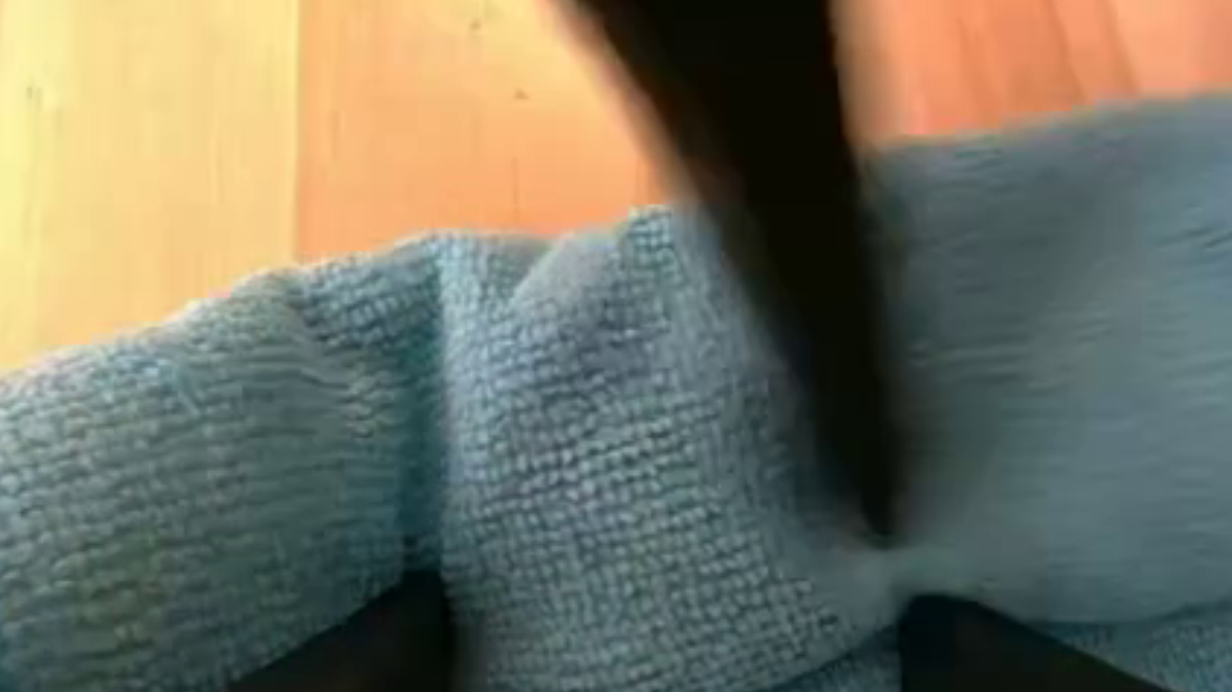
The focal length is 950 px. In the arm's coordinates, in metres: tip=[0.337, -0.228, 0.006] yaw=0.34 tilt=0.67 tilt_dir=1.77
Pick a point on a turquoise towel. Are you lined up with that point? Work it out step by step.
Turquoise towel: at (655, 597)
Going straight down, the gripper lands at: (676, 624)
Error right in the image ≈ -0.004 m
Error up in the image ≈ 0.001 m
Image right, in the arm's axes = (cos(yaw), sin(yaw)) = (cos(0.34), sin(0.34)) = (0.943, 0.333)
Image up, in the arm's axes = (-sin(yaw), cos(yaw)) = (-0.333, 0.943)
Move = error right · image right + error up · image up = -0.004 · (0.943, 0.333) + 0.001 · (-0.333, 0.943) = (-0.004, 0.000) m
Target = tip + move = (0.337, -0.228) + (-0.004, 0.000) = (0.333, -0.228) m
Length of the move = √((-0.004)² + 0.000²) = 0.004 m
Lined up (within 0.02 m)? 0.004 < 0.02, so yes
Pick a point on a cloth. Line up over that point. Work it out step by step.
Cloth: at (888, 541)
Going straight down, the gripper lands at: (676, 624)
Error right in the image ≈ 0.022 m
Error up in the image ≈ 0.008 m
Image right, in the arm's axes = (cos(yaw), sin(yaw)) = (cos(0.34), sin(0.34)) = (0.943, 0.333)
Image up, in the arm's axes = (-sin(yaw), cos(yaw)) = (-0.333, 0.943)
Move = error right · image right + error up · image up = 0.022 · (0.943, 0.333) + 0.008 · (-0.333, 0.943) = (0.018, 0.015) m
Target = tip + move = (0.337, -0.228) + (0.018, 0.015) = (0.355, -0.213) m
Length of the move = √(0.018² + 0.015²) = 0.023 m
Lined up to begin with (within 0.02 m)? 0.023 ≥ 0.02, so no
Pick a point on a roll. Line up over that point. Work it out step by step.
Roll: at (30, 597)
Going straight down, the gripper lands at: (676, 624)
Error right in the image ≈ -0.064 m
Error up in the image ≈ 0.000 m
Image right, in the arm's axes = (cos(yaw), sin(yaw)) = (cos(0.34), sin(0.34)) = (0.943, 0.333)
Image up, in the arm's axes = (-sin(yaw), cos(yaw)) = (-0.333, 0.943)
Move = error right · image right + error up · image up = -0.064 · (0.943, 0.333) + 0.000 · (-0.333, 0.943) = (-0.060, -0.021) m
Target = tip + move = (0.337, -0.228) + (-0.060, -0.021) = (0.277, -0.249) m
Length of the move = √((-0.060)² + (-0.021)²) = 0.064 m
Lined up to begin with (within 0.02 m)? 0.064 ≥ 0.02, so no
